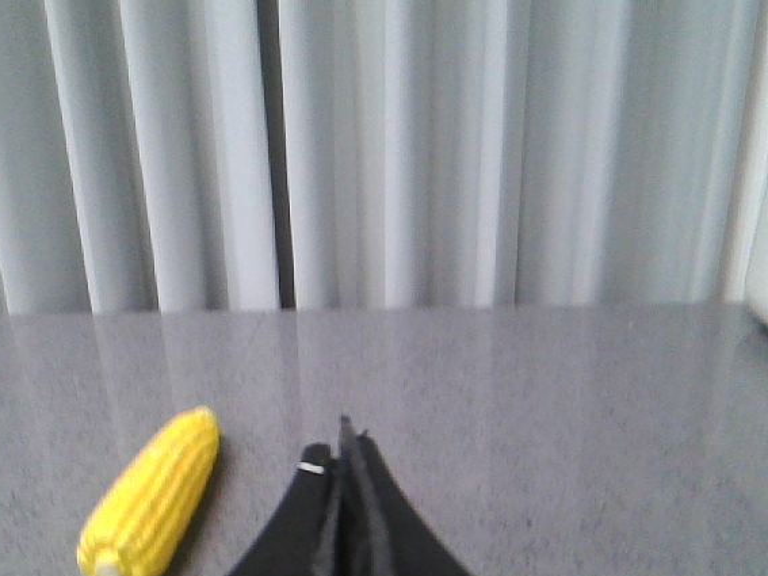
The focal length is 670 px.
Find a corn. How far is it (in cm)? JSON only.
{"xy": [134, 529], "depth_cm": 36.4}
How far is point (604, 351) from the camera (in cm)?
67.4
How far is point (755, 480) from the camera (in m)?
0.458
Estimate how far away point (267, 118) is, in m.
0.785
